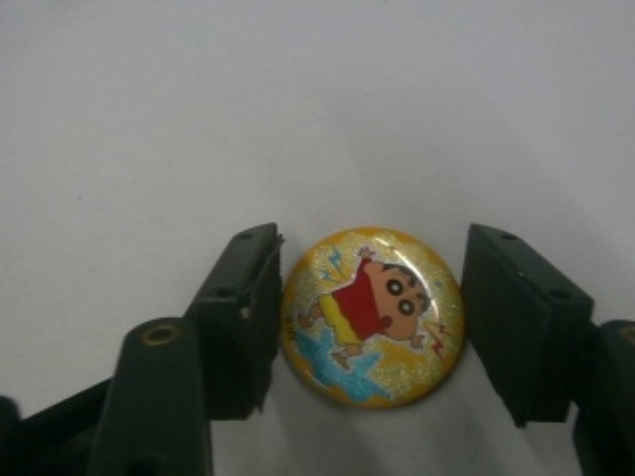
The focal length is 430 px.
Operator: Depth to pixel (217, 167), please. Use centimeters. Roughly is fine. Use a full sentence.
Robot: The distance between the camera and pixel (217, 167) comes out to 13 centimetres.
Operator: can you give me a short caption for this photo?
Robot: robot gripper around a shiny cartoon badge
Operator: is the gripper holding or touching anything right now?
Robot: its two fingers are on either side of a round cartoon badge, close to or touching its edges.
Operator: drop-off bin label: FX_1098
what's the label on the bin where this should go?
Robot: FX_1098
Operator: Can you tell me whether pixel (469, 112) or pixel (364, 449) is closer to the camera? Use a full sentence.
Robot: Checking pixel (469, 112) against pixel (364, 449), the one with less depth is pixel (364, 449).
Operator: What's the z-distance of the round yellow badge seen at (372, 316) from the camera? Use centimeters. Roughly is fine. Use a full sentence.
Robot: From where the picture was taken, the round yellow badge seen at (372, 316) is about 10 centimetres away.
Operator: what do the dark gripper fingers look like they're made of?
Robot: black plastic or metal
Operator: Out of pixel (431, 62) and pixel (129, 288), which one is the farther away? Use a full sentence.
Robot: When pixel (431, 62) and pixel (129, 288) are compared by camera distance, the farther is pixel (431, 62).
